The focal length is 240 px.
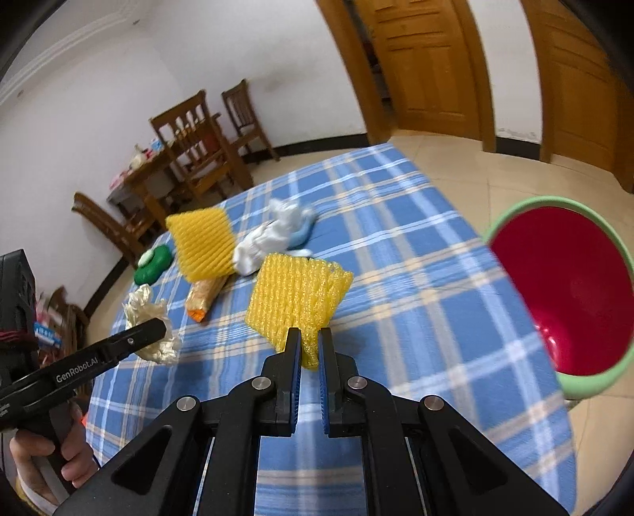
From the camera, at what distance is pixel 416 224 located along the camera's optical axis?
228 millimetres

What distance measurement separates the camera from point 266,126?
6.734 ft

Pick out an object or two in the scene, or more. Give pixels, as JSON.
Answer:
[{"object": "red bin", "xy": [563, 286]}]

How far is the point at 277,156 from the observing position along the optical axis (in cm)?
223.1

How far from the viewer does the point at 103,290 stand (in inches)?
75.93

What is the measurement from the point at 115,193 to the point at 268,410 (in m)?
2.480

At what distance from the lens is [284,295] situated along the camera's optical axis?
146 millimetres

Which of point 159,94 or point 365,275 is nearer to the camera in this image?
point 365,275

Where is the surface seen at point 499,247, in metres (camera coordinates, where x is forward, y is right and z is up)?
(0.242, 0.237, 0.031)

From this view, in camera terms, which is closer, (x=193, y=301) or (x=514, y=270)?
(x=193, y=301)

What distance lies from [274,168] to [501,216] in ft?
7.239

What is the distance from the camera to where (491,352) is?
12.3 centimetres

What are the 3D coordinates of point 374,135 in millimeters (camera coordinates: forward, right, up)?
(1654, 490, 1060)

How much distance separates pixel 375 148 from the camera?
38.9 centimetres

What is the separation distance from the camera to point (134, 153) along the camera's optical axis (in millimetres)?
1902

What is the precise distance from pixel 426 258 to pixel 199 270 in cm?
21.7

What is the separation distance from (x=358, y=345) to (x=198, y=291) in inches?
7.45

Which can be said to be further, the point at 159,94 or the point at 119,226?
the point at 159,94
